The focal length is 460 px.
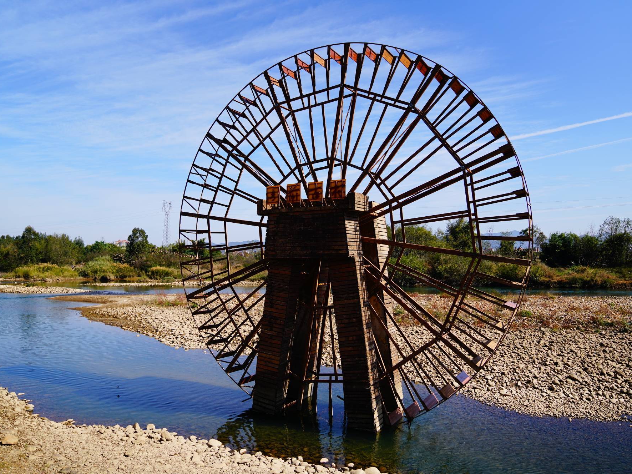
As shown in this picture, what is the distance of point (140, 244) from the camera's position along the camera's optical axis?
228ft

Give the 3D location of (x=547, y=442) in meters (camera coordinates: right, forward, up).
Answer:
(5.23, 10.31, -4.64)

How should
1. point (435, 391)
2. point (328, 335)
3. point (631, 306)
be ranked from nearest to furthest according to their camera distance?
point (435, 391) → point (328, 335) → point (631, 306)

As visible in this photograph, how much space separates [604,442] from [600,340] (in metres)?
8.81

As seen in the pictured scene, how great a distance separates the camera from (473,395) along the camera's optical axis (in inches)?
523

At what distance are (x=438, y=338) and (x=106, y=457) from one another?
7.02 m

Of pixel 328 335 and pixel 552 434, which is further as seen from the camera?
pixel 328 335

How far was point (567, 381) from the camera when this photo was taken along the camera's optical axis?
1369 centimetres

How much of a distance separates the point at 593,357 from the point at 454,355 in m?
4.63

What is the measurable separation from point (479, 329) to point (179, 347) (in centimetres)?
1313

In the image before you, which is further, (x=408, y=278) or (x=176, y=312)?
(x=408, y=278)

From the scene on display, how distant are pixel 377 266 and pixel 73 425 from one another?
8.34 m

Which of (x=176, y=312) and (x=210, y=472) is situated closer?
(x=210, y=472)

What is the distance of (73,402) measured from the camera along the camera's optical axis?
13.3m

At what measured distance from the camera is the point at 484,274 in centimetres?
1144

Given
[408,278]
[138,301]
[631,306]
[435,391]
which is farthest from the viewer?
[408,278]

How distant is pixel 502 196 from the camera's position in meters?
10.3

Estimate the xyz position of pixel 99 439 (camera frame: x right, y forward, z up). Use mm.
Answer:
(-4638, 9936, -4347)

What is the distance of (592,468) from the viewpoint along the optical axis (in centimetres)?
918

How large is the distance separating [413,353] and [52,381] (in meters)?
12.3

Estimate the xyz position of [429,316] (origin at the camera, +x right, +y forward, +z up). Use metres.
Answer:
(2.57, 10.40, -1.80)

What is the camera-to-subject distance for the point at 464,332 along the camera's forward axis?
413 inches

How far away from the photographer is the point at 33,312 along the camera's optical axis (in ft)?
102
